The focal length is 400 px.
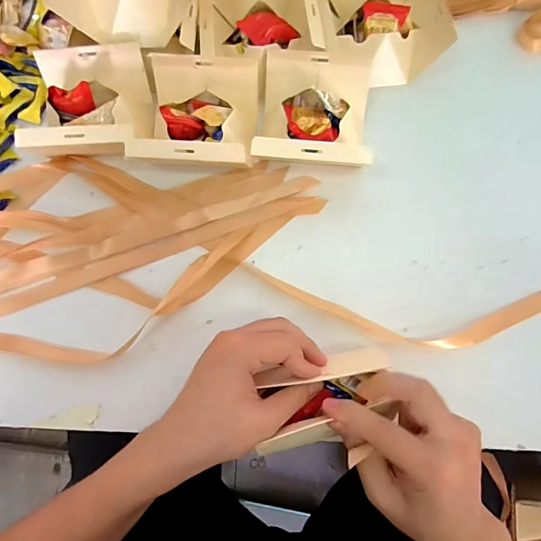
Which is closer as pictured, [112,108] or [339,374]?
[339,374]

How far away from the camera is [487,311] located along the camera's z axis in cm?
42.4

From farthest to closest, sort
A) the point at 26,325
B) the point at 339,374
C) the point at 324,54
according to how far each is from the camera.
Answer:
the point at 324,54 > the point at 26,325 > the point at 339,374

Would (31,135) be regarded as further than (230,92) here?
No

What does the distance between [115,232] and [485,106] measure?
488mm

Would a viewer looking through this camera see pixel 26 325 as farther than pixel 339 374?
Yes

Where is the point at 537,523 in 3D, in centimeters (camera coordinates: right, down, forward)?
(46.6, 44.1, 69.5)

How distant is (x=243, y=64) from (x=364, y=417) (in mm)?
404

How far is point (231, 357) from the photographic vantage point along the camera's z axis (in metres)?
0.305

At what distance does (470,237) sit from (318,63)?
27.1 centimetres

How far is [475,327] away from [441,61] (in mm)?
358

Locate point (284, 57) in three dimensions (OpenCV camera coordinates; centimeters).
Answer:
(1.7, -25.5, 47.7)

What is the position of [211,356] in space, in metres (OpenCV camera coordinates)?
(-0.047, 0.068, 0.318)

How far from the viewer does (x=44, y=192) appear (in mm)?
478

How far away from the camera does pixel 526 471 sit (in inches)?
40.38

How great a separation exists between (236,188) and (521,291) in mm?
339

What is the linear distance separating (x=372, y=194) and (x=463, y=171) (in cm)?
12.1

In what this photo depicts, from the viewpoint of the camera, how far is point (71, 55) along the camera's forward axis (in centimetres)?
47.5

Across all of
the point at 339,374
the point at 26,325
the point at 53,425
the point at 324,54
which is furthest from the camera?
the point at 324,54

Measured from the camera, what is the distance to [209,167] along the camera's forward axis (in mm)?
494

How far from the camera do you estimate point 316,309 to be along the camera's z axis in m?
0.422

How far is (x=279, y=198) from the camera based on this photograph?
0.469 m

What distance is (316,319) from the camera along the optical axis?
41.7cm
